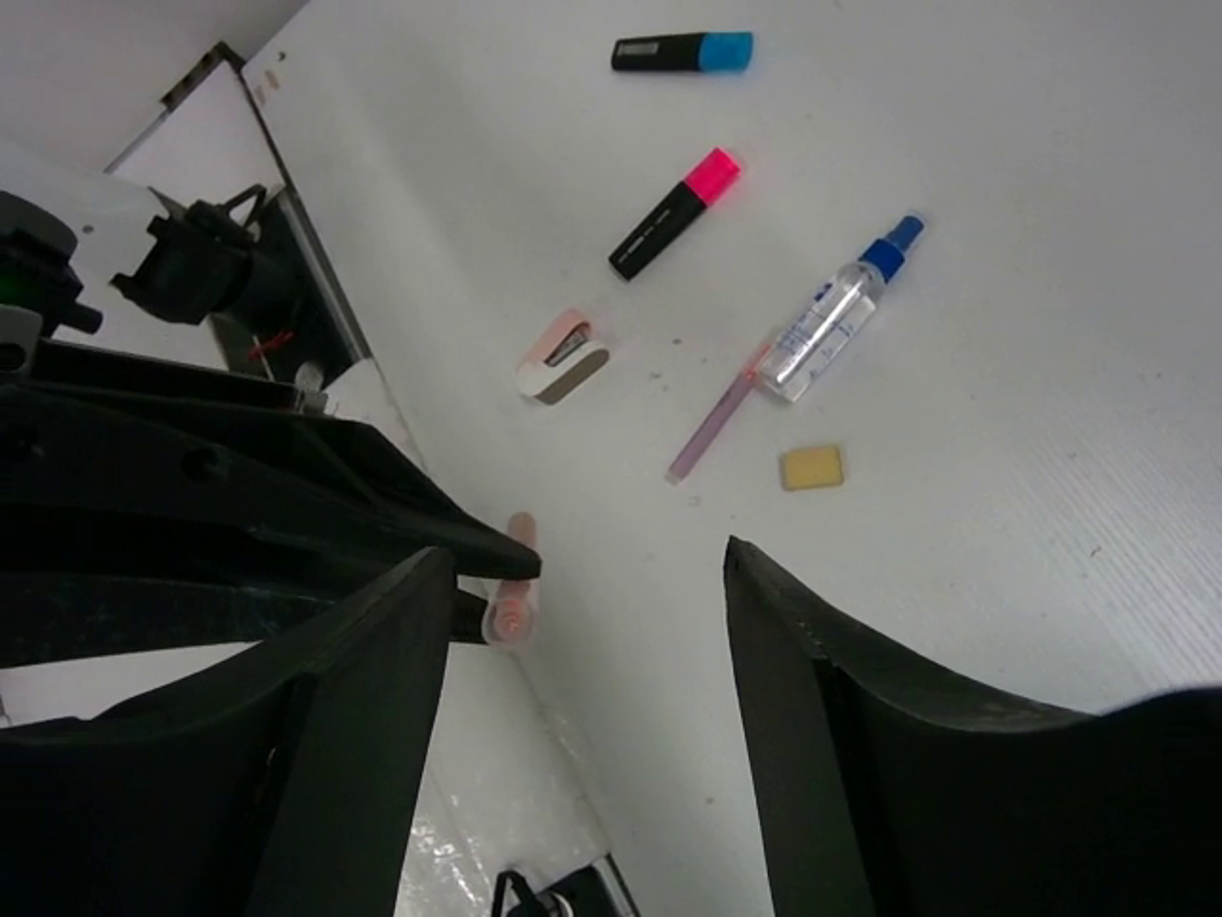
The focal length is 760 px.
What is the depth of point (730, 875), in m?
0.43
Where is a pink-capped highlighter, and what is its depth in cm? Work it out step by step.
Pixel: (707, 182)
Endpoints: (617, 272), (731, 158)
Apparent size = sqrt((731 - 617)^2 + (272 - 158)^2) = 161 px
Real size ≈ 10.5 cm
Distance = focal length * real size / apparent size = 760 * 10.5 / 161 = 49.6 cm
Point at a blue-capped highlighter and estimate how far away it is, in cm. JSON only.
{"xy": [707, 52], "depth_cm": 52.0}
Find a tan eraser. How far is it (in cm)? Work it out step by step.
Pixel: (812, 467)
Endpoints: (781, 471), (841, 464)
Apparent size = sqrt((841 - 781)^2 + (471 - 464)^2) = 60 px
Real size ≈ 3.5 cm
Distance = focal length * real size / apparent size = 760 * 3.5 / 60 = 44.3 cm
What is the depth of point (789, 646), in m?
0.09
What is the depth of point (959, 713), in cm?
6.6
